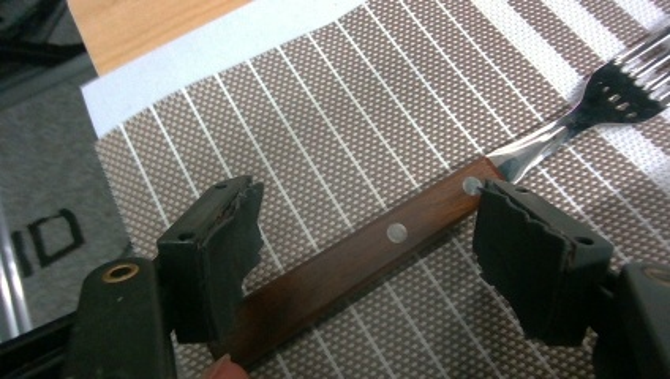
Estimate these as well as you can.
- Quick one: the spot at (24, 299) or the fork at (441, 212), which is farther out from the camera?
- The spot at (24, 299), it's more distant.
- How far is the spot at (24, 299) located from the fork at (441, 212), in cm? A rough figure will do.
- Approximately 98 centimeters.
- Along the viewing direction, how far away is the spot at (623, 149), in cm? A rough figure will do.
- Close to 11 centimeters.
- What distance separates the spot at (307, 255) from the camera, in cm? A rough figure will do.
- Approximately 11 centimeters.
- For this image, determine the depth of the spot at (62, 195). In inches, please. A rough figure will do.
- It's about 32 inches away.
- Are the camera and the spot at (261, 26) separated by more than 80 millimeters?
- yes
